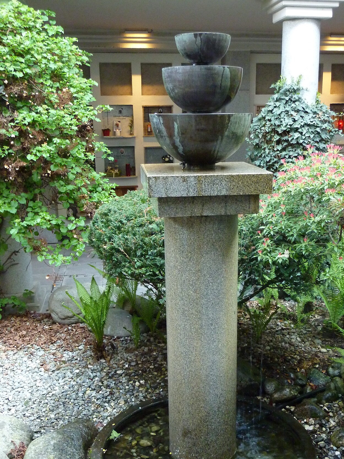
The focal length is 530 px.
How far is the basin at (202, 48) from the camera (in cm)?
206.2
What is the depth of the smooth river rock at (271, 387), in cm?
293.2
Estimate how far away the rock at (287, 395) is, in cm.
286.3
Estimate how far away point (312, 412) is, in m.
2.871
